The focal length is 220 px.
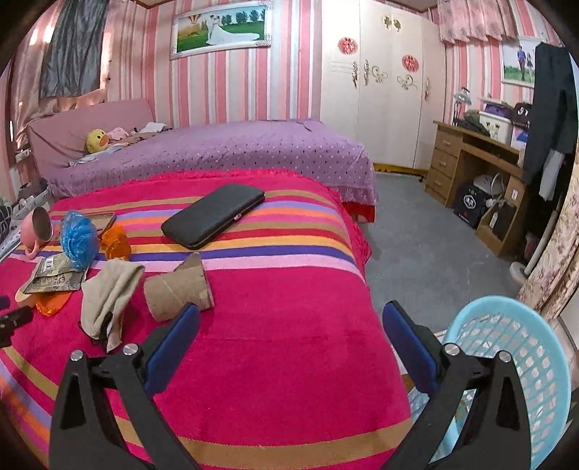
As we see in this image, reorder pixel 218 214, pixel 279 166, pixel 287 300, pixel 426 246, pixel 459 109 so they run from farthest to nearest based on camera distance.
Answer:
pixel 459 109, pixel 426 246, pixel 279 166, pixel 218 214, pixel 287 300

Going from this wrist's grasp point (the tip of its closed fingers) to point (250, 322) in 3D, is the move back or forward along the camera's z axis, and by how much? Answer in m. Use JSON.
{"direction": "forward", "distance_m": 0.040}

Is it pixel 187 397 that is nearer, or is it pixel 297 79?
pixel 187 397

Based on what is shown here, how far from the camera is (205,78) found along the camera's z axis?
7.110 feet

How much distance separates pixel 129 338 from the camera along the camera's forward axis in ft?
0.458

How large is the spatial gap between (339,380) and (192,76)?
3.229 m

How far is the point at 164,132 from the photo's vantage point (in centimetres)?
206.9

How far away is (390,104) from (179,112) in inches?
103.51

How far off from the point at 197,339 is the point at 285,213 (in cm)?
20.8

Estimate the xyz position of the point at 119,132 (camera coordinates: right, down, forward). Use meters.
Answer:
(-1.744, -1.077, 1.592)

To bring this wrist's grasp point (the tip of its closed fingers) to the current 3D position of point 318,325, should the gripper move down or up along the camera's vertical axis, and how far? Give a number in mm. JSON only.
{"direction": "down", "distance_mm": 34}

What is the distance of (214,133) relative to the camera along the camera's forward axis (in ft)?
4.505

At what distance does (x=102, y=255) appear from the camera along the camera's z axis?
0.748ft

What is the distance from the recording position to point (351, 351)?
149 mm

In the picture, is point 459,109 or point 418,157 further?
point 418,157

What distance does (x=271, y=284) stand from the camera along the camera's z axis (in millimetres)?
204

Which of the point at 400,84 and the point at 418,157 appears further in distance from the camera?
the point at 418,157

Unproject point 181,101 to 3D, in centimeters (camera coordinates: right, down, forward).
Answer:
(-144.1, -181.1, 230.0)

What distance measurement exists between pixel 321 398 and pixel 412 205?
1.845 meters

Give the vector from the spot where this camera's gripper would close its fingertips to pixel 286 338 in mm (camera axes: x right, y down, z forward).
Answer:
(-4, 40, 29)

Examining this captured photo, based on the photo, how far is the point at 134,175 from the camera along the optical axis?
0.899 m

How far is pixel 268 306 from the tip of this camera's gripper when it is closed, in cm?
6.2

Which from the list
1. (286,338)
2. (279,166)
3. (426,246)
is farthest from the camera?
(426,246)

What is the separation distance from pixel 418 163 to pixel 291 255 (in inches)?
108.22

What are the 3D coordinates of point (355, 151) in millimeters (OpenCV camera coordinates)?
(298, -395, 937)

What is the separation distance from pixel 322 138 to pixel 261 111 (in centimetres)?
189.6

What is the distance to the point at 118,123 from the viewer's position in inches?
64.86
